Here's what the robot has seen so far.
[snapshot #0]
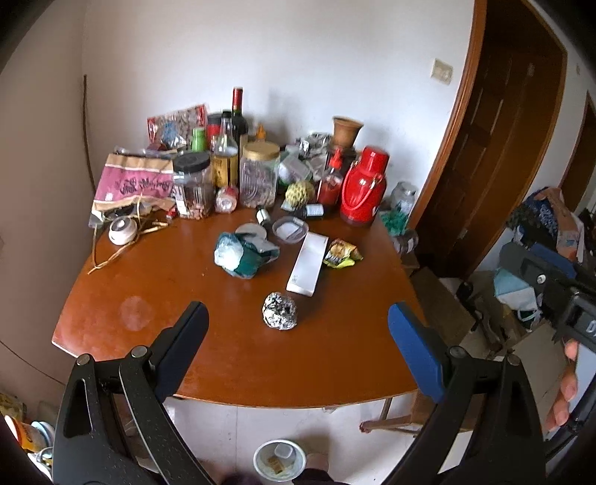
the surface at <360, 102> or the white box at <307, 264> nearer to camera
the white box at <307, 264>
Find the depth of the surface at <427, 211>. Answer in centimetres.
approximately 171.7 centimetres
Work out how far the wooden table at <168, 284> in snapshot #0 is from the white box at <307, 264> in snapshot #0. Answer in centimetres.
approximately 27.1 centimetres
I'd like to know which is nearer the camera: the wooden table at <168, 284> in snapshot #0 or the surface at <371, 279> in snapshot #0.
the wooden table at <168, 284> in snapshot #0
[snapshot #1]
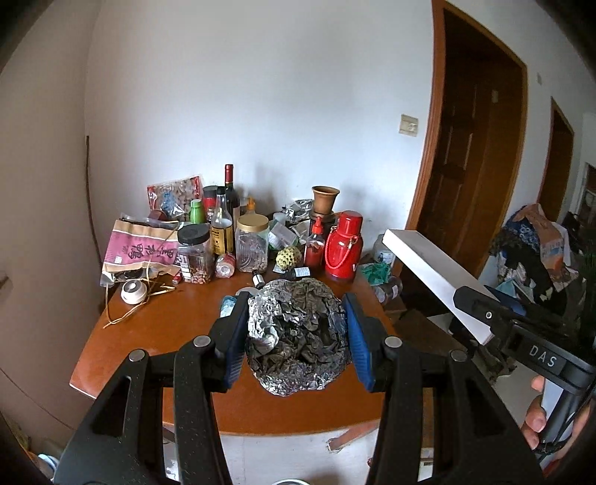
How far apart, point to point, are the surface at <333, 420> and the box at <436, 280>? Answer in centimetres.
approximately 30.6 centimetres
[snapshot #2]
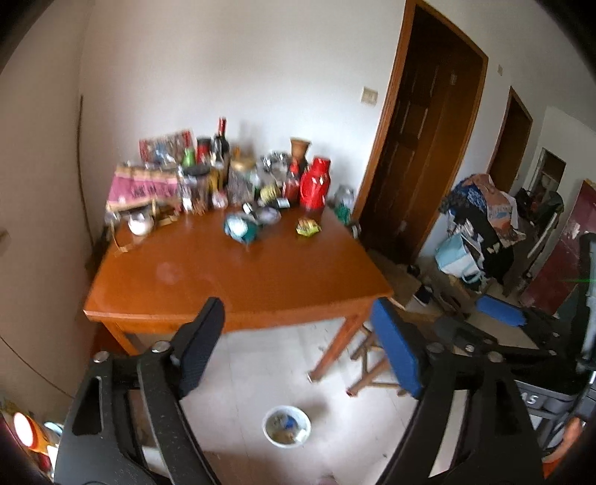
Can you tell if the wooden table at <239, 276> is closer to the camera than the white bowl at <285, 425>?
yep
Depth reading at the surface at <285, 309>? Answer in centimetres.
approximately 45.7 centimetres
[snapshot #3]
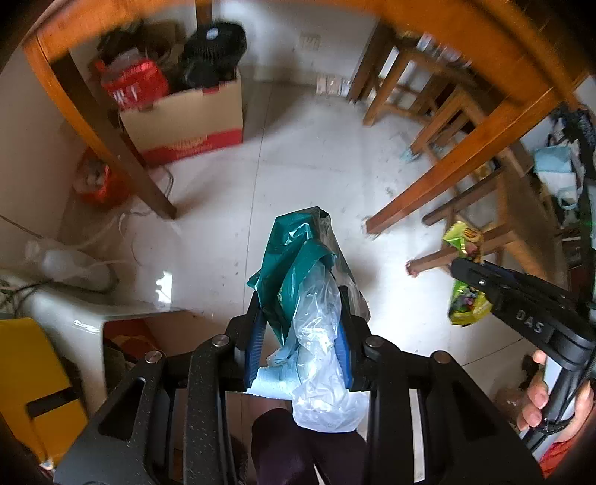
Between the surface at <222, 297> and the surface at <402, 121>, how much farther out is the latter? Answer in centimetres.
approximately 31.9 centimetres
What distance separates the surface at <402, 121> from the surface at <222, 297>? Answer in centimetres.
approximately 108.5 centimetres
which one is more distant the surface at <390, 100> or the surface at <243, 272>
the surface at <390, 100>
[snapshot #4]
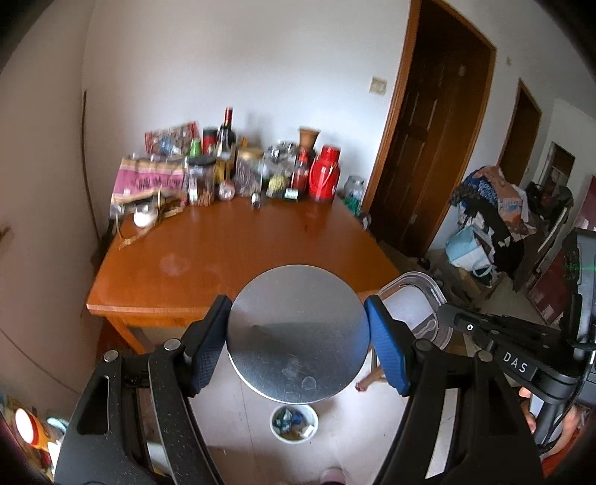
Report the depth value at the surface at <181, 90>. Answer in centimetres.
approximately 68.4 centimetres
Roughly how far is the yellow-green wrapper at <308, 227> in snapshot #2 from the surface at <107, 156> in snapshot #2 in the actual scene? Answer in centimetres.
approximately 93.7 centimetres
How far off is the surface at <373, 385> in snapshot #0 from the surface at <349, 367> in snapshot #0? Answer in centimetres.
approximately 5.1 centimetres
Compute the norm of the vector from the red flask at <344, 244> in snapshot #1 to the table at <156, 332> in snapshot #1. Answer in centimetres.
approximately 51.5 centimetres
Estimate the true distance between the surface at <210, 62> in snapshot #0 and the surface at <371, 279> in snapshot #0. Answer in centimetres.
approximately 76.2 centimetres
